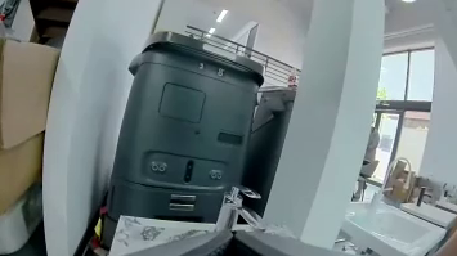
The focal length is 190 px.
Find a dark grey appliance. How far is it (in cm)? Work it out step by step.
Pixel: (189, 109)
Edge pixels: (120, 134), (243, 154)
Apparent size = √((243 - 120)² + (154 - 134)²) = 125 px
Physical size ≈ 50.6 cm
Depth = focal length · physical size / apparent size = 190 · 50.6 / 125 = 76.9 cm
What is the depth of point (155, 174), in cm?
69.2
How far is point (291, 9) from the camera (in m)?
5.133
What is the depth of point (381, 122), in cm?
492.9
